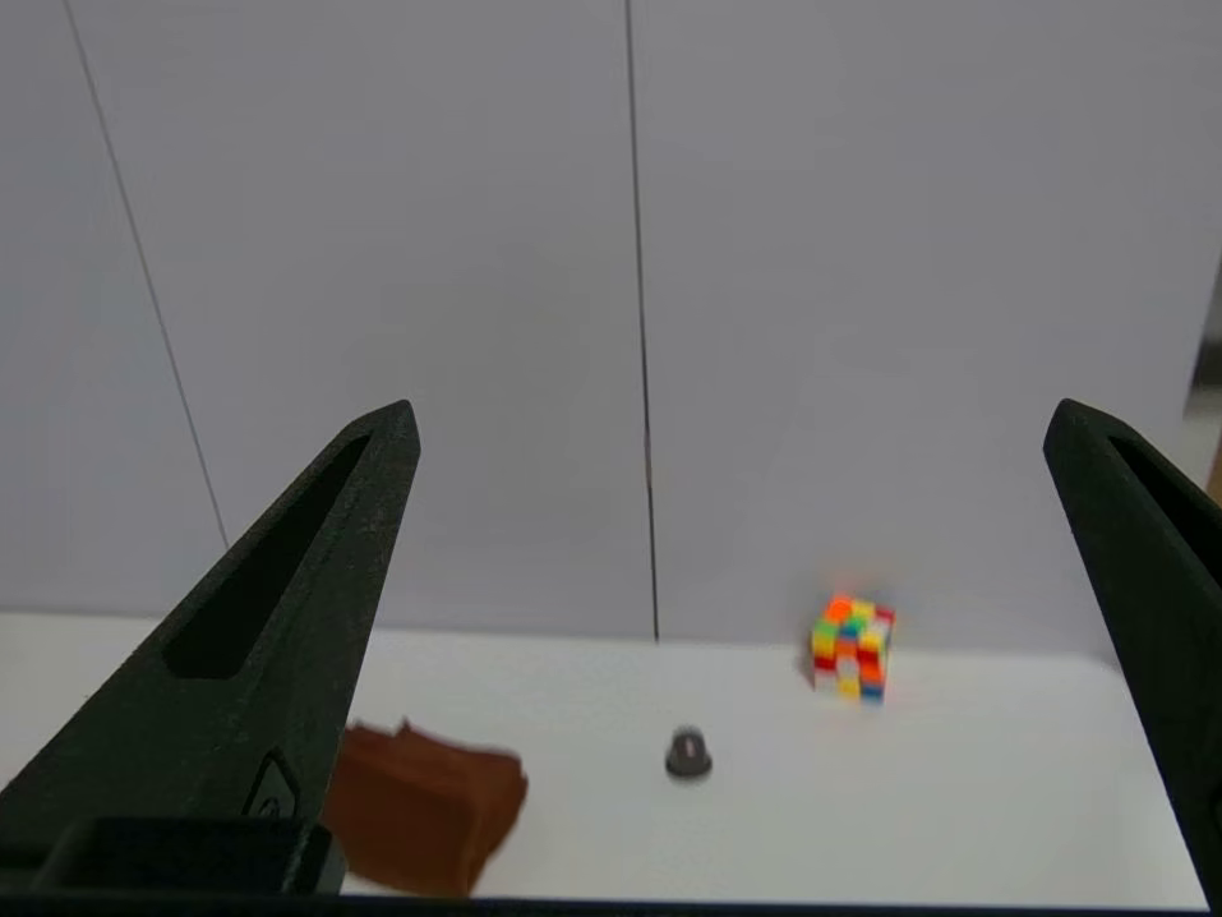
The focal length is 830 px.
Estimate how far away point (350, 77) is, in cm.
57.7
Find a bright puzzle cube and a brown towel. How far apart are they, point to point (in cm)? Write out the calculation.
Bright puzzle cube: pixel (852, 631), depth ≈ 68.2 cm
Brown towel: pixel (427, 797), depth ≈ 54.8 cm
Offset in the image plane ≈ 32.4 cm
Depth offset = 68.2 - 54.8 = 13.4 cm
Straight-line distance = sqrt(offset in the image plane^2 + depth offset^2) = sqrt(32.4^2 + 13.4^2) = 35.1 cm
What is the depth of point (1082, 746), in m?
0.62
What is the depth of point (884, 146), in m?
0.55
